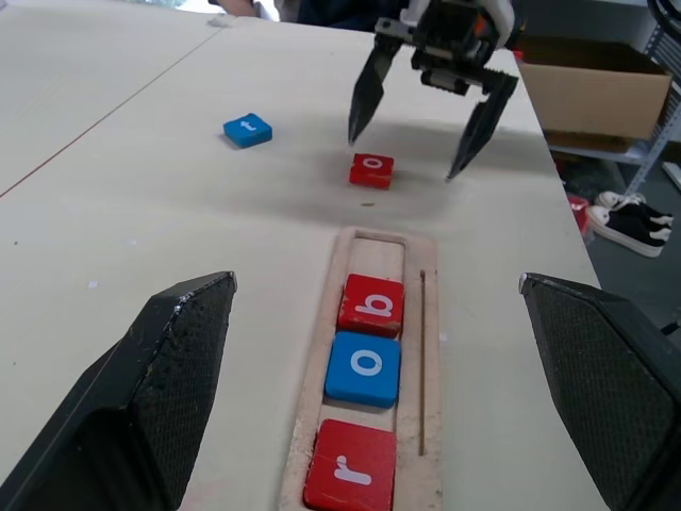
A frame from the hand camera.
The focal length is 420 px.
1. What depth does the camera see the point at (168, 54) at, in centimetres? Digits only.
49.1
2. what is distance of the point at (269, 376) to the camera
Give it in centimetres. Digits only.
19.1
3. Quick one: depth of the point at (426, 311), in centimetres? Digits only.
22.2
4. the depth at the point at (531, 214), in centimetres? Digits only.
29.6
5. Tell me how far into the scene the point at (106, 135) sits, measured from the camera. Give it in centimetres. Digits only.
34.0
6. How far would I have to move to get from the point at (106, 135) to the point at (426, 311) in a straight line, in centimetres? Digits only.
29.4
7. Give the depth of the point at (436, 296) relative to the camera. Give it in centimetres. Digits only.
23.1
